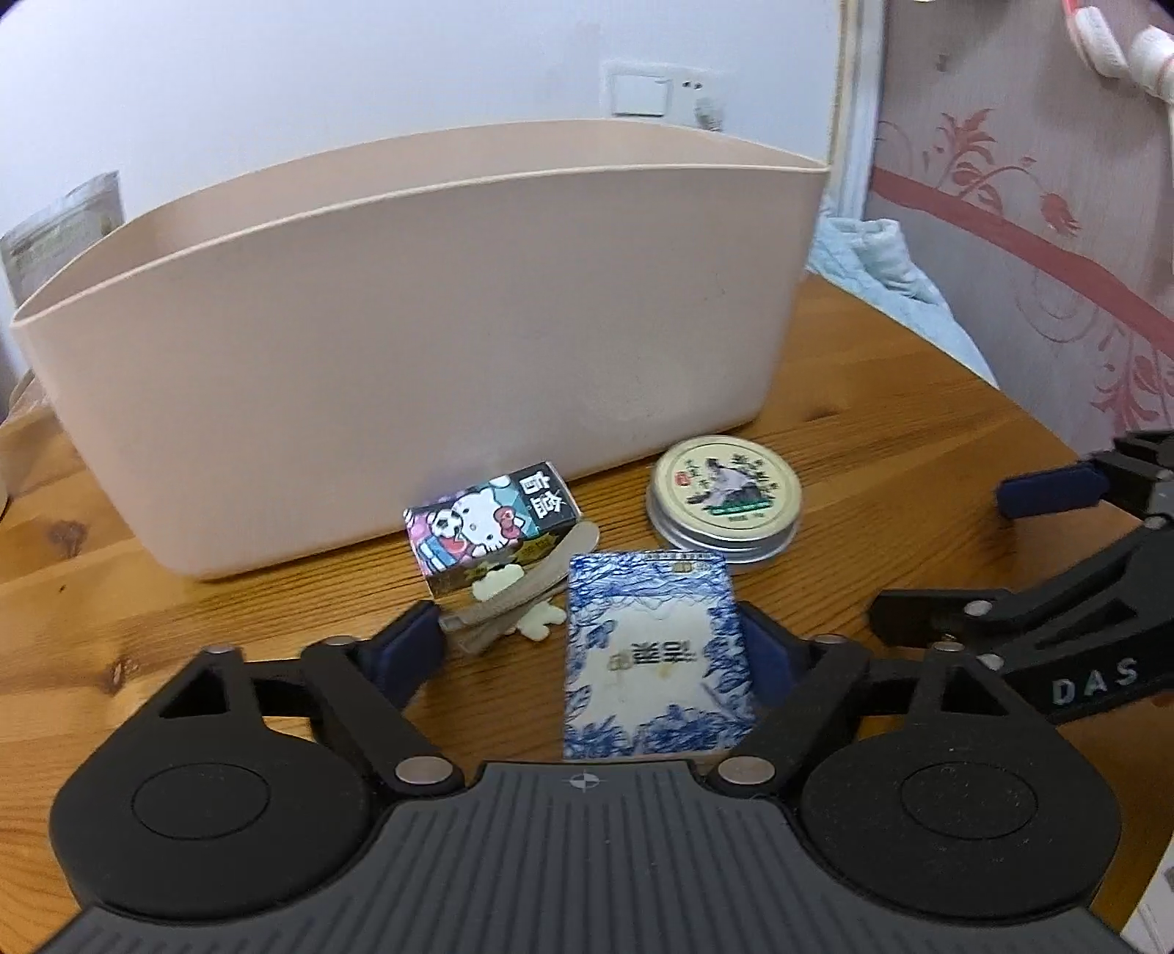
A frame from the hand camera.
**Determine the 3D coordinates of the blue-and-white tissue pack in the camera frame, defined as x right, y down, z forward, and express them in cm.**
(1.7, 4.6, 12.3)

